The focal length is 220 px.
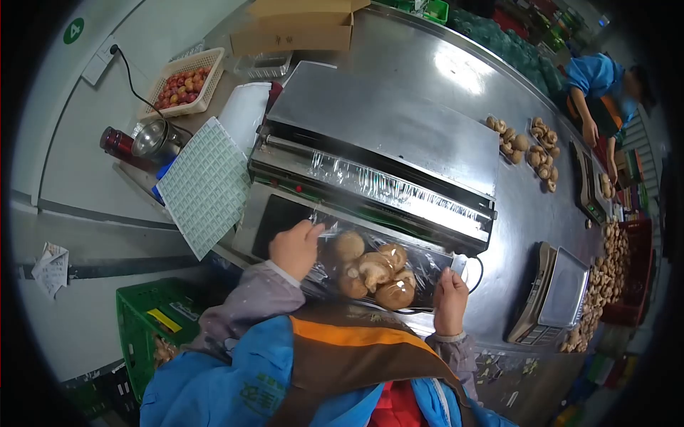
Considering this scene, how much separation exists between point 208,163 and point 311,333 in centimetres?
48.4

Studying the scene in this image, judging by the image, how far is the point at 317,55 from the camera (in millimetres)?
603

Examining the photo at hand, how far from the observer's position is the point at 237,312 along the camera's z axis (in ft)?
0.825

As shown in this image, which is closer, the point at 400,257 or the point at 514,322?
the point at 400,257

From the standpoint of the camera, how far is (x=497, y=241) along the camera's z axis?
52.5cm

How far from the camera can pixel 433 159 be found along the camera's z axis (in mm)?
383

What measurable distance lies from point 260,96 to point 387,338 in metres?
0.607

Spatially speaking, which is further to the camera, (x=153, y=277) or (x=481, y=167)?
(x=153, y=277)

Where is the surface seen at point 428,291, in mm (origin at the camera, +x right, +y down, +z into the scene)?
(160, 158, 376)

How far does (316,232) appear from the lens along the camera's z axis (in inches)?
14.05

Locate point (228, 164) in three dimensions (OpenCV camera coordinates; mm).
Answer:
(-292, -111, 488)

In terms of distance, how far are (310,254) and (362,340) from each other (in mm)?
160

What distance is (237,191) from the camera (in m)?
0.491

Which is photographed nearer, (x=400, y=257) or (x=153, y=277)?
(x=400, y=257)

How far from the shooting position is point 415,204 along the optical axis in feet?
1.219

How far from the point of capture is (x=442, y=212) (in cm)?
37.8

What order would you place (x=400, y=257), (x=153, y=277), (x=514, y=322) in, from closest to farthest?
(x=400, y=257), (x=514, y=322), (x=153, y=277)

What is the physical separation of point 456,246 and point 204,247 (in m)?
0.583

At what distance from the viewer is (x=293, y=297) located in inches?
11.36

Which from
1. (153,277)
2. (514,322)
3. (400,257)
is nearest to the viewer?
(400,257)

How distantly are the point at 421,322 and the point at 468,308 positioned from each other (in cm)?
15.1

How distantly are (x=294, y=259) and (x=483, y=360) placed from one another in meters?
1.874

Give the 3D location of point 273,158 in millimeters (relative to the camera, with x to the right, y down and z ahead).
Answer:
(-127, -91, 371)
